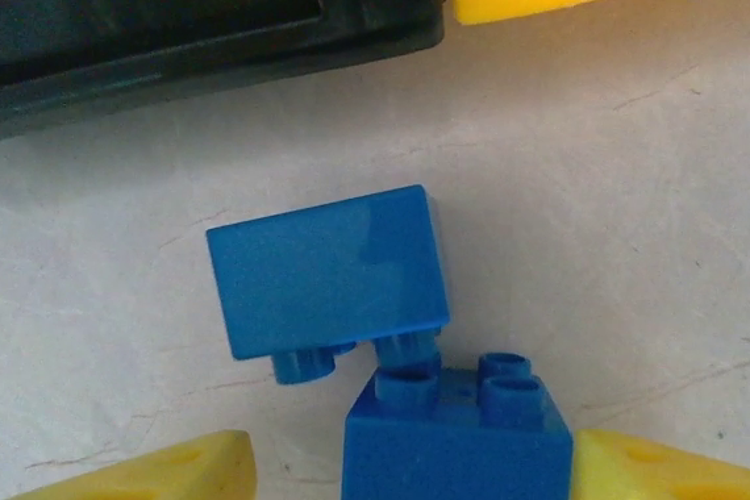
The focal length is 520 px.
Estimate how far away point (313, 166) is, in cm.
10.1
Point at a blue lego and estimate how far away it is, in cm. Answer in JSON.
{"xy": [458, 454], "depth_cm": 7.1}
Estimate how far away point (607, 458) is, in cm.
7.8
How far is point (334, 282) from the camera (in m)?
0.07
